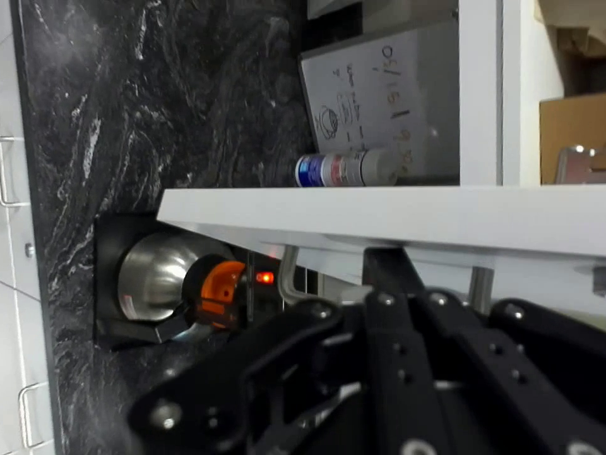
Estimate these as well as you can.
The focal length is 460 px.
What's the distance from my viewpoint to the spot at (x=64, y=396)? I need it in metres. Format: JSON

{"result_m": 0.679}

Could you check which is nearer to the camera, the spot at (x=537, y=404) or the spot at (x=144, y=277)? Format: JSON

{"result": "spot at (x=537, y=404)"}

At what distance from the camera does the spot at (x=183, y=45) appear? I need it in metres. Format: JSON

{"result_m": 0.796}

In this photo, does the spot at (x=194, y=289) lie less than 1 metre from the point the shot was taken from? Format: JSON

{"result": true}

Measure how far the spot at (x=183, y=45) and the spot at (x=64, y=396) are from each other. I need it in metres. Format: JSON

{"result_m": 0.591}

For this photo, is the spot at (x=9, y=266) or the spot at (x=308, y=39) closer to the camera? Format: JSON

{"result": "spot at (x=9, y=266)"}

